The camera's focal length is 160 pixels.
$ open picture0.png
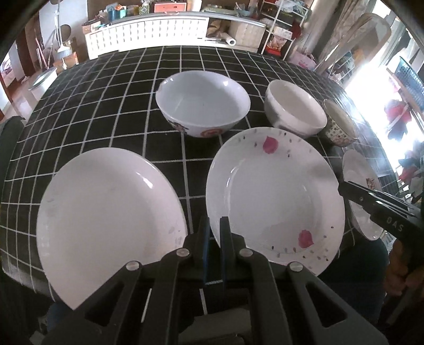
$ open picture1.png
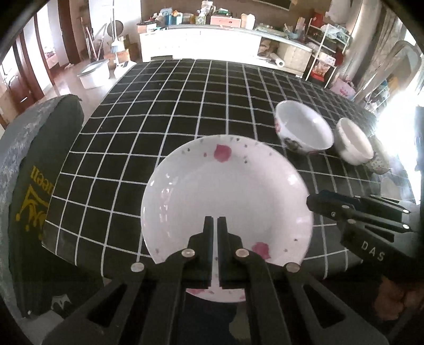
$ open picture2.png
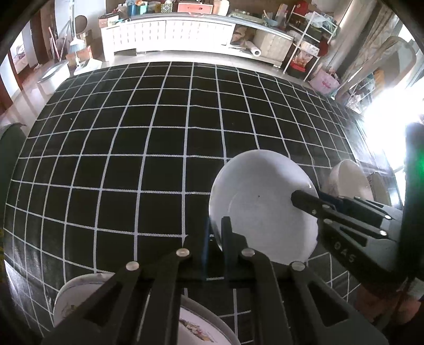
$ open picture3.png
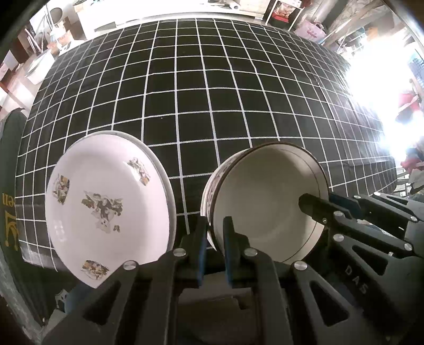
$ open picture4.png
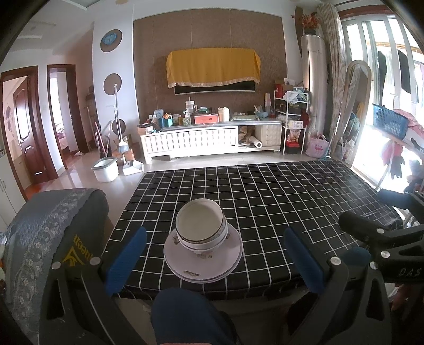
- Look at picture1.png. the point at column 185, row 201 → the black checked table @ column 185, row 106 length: 0.205 meters.
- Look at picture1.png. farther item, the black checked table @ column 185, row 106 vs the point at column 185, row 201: The black checked table @ column 185, row 106.
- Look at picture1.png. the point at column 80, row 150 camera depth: 0.230 meters.
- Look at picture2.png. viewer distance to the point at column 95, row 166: 0.171 meters.
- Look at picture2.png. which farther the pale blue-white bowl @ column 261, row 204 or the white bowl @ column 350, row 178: The white bowl.
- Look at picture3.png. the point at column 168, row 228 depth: 0.165 meters.
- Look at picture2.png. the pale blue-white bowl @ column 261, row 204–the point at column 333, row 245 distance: 0.091 meters.
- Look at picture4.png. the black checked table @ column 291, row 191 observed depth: 0.602 meters.
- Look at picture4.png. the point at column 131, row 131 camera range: 2.049 meters.
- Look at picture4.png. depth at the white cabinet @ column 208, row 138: 1.891 meters.
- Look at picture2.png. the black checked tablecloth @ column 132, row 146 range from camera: 0.193 meters.
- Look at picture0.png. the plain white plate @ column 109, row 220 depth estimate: 0.140 meters.
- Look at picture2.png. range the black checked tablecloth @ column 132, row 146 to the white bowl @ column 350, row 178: 0.323 meters.
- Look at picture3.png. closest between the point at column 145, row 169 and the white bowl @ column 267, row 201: The white bowl @ column 267, row 201.
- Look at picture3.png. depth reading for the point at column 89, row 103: 0.200 meters.
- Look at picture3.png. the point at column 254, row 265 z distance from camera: 0.068 meters.
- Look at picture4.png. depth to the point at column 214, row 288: 0.301 meters.
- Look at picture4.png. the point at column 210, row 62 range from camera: 1.680 meters.
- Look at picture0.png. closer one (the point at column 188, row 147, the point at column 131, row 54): The point at column 188, row 147.
